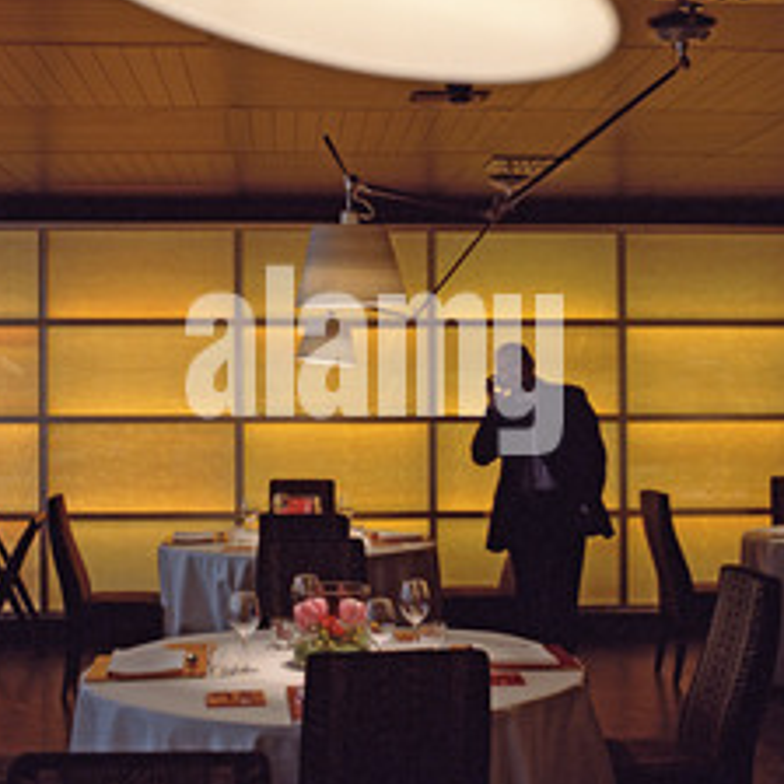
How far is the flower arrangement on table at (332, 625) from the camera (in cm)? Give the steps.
Edges: (294, 630), (370, 630)
Real span ≈ 19.4 cm
Span in the image = 370 − 294 = 76 px
Focal length ≈ 1280 px
Depth = focal length × real span / span in the image = 1280 × 19.4 / 76 = 326.7 cm
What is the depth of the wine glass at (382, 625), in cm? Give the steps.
Edges: (380, 596), (383, 648)
Real span ≈ 13.7 cm
Span in the image = √((383 − 380)² + (648 − 596)²) = 52 px
Depth = focal length × real span / span in the image = 1280 × 13.7 / 52 = 337.2 cm
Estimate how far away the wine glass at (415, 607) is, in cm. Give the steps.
Edges: (415, 577), (415, 630)
Real span ≈ 14.2 cm
Span in the image = 630 − 577 = 53 px
Depth = focal length × real span / span in the image = 1280 × 14.2 / 53 = 342.9 cm
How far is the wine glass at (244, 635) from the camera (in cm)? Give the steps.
Edges: (244, 589), (244, 671)
Real span ≈ 21.6 cm
Span in the image = 671 − 589 = 82 px
Depth = focal length × real span / span in the image = 1280 × 21.6 / 82 = 337.2 cm
